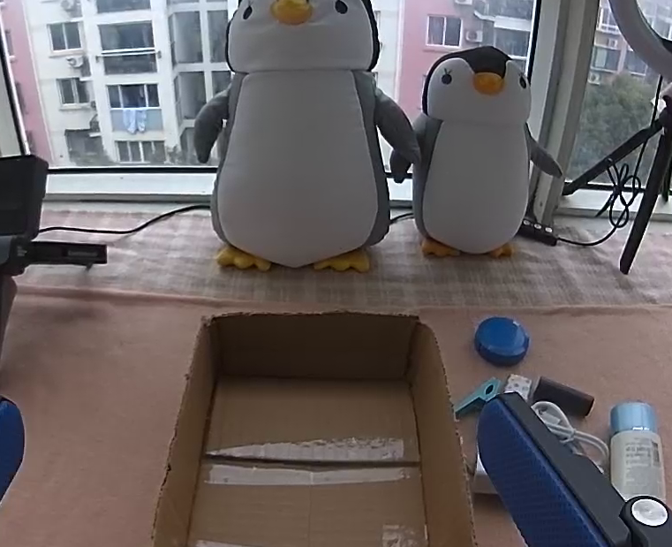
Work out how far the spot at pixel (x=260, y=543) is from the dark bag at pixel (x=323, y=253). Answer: Not found
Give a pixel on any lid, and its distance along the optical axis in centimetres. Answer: (x=503, y=338), 42.0 centimetres
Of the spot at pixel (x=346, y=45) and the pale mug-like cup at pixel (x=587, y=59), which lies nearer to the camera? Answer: Not in the image
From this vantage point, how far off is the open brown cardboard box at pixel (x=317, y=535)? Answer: 28.5 centimetres
